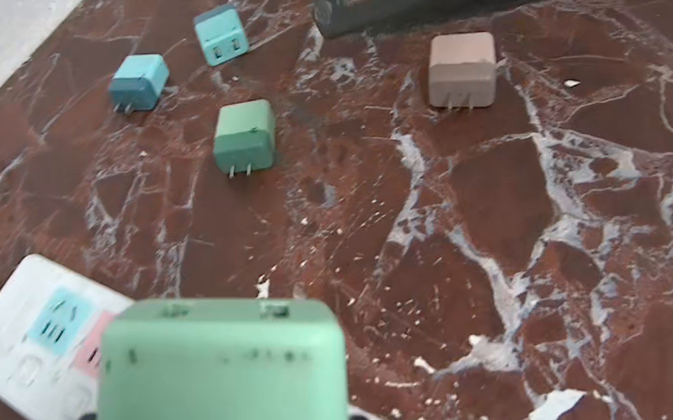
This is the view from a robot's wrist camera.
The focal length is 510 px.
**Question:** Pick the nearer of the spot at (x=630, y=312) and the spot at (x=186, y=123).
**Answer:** spot at (x=630, y=312)

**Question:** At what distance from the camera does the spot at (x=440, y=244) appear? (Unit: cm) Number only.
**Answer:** 32.6

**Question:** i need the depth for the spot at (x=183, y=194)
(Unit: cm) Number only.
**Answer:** 37.5

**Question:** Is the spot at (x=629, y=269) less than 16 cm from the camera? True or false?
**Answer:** False.

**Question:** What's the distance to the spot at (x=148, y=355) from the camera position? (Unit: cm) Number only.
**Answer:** 7.7

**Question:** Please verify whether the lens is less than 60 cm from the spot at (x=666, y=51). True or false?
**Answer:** True.

